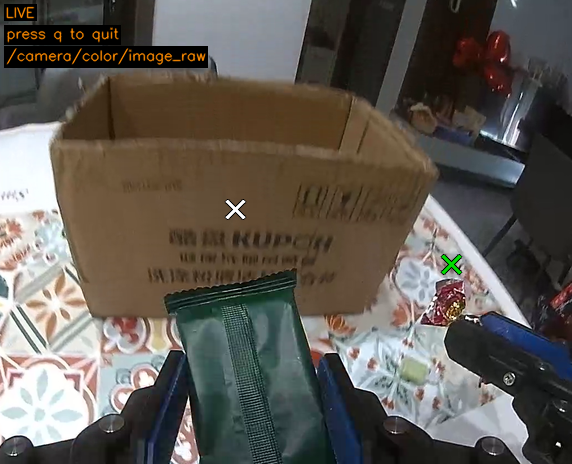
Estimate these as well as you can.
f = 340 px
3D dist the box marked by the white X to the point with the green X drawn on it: 0.32 m
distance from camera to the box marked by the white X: 0.19 m
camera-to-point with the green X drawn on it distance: 0.39 m
